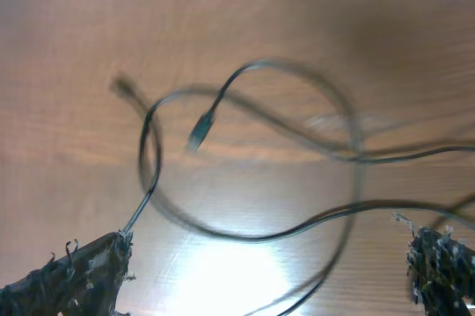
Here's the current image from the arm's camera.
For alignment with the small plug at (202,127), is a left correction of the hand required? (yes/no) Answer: Yes.
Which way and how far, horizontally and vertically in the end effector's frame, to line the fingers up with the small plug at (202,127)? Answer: Aligning the claw with the small plug at (202,127) in the gripper frame takes 2.6in left and 1.3in down.
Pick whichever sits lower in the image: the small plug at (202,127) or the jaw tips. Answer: In the image, the jaw tips appear lower than the small plug at (202,127).
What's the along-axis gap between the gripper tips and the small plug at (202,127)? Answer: To be level with the small plug at (202,127), the gripper must still advance 9.1in.
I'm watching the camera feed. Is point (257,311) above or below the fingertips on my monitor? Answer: In the photo, point (257,311) is below the fingertips.
